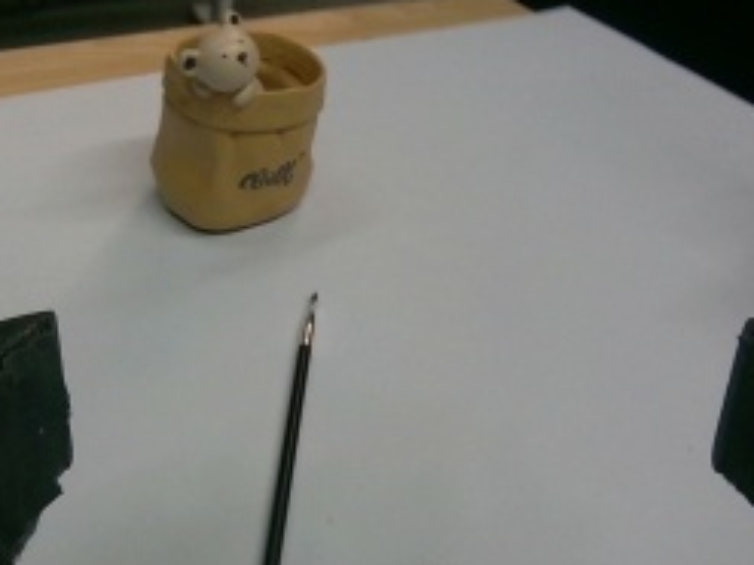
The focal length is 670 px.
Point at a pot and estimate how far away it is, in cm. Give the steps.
Pixel: (239, 132)
Opposite edges: (216, 230), (254, 32)
Apparent span = sqrt((254 - 216)^2 + (230 - 32)^2) = 202 px
True span: about 9.8 cm
Distance = focal length * true span / apparent span = 670 * 9.8 / 202 = 32.5 cm
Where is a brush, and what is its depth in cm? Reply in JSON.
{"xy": [288, 447], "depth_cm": 25.8}
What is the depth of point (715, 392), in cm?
32.9
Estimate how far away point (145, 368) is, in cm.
27.6
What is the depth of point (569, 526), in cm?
25.9
